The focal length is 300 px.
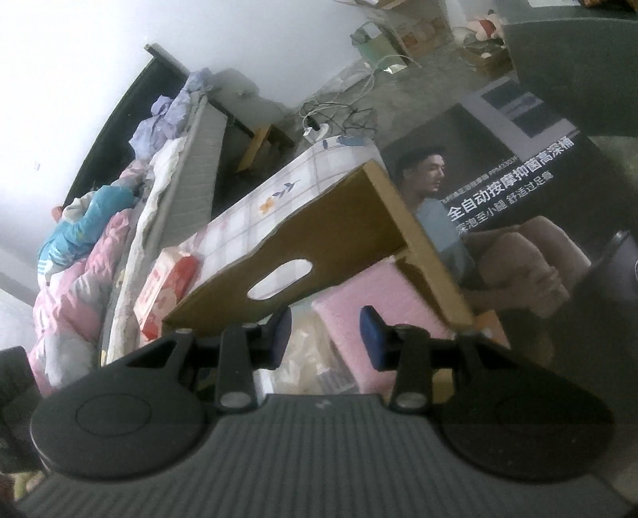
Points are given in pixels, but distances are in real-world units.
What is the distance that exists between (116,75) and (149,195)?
115.6cm

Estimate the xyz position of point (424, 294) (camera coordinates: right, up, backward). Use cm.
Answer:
(8.2, -4.1, -23.8)

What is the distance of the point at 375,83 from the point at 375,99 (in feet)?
0.544

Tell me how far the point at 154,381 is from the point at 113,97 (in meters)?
2.141

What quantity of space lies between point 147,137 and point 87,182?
32.87 inches

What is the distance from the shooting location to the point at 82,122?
144.2 centimetres

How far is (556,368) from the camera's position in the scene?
7.34 inches

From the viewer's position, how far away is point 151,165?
1.256 meters

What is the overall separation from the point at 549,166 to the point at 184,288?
62.1 centimetres

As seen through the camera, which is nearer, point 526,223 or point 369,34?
point 526,223

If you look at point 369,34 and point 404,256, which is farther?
point 369,34

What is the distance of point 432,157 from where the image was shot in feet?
1.252

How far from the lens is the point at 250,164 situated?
1315mm

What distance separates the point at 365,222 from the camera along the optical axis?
0.256 meters

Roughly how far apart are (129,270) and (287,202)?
542mm

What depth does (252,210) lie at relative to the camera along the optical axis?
50.9cm

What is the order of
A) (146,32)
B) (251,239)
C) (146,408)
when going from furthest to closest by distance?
(146,32) → (251,239) → (146,408)

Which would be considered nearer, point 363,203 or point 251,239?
point 363,203

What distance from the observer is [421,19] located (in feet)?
3.385

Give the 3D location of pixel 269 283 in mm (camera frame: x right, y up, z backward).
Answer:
(-58, -39, -306)

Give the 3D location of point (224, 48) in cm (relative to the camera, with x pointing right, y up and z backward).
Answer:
(-57.8, 112.6, -136.0)

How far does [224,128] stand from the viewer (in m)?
1.568

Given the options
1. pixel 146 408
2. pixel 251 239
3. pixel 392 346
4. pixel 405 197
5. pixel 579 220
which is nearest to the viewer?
pixel 146 408
